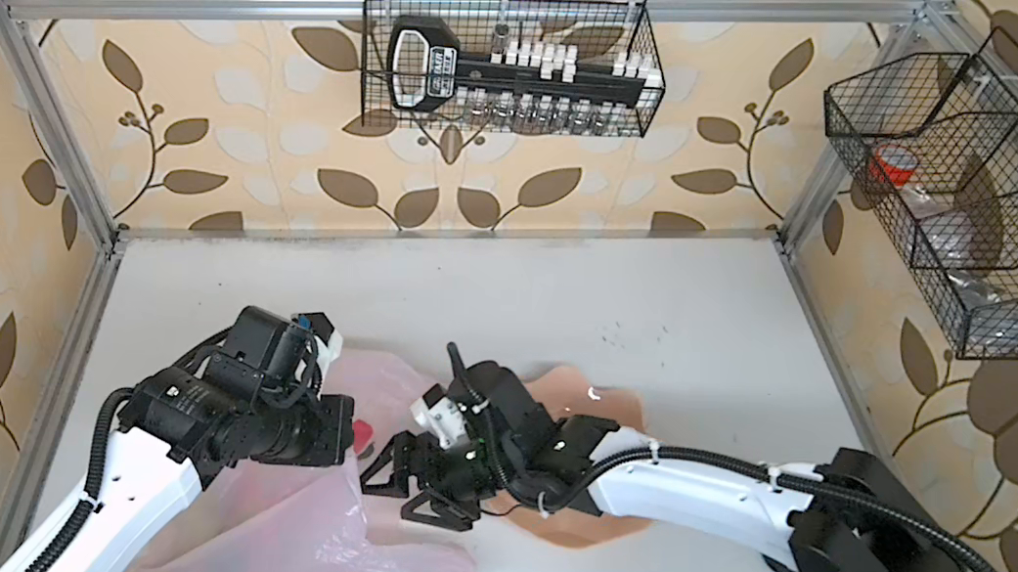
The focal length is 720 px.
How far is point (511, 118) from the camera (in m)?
0.90
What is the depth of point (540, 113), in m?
0.90
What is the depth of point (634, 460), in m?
0.59
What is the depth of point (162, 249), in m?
1.22
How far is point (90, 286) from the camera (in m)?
1.23
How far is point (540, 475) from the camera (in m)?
0.64
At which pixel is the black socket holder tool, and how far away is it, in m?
(427, 66), 0.852 m
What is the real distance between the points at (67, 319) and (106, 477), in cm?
79.0
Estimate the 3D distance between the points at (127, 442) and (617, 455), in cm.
37.5
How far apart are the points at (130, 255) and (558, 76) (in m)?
0.77
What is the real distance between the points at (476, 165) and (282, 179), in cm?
31.9
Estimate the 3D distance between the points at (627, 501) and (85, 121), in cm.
94.7
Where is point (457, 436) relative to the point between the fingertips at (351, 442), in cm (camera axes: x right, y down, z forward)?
11.4, -0.2, 2.2
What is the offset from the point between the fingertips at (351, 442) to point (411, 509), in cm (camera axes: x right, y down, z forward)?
6.4, 8.9, 6.1
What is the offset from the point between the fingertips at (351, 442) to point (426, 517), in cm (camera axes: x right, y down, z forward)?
8.1, 9.2, 4.1
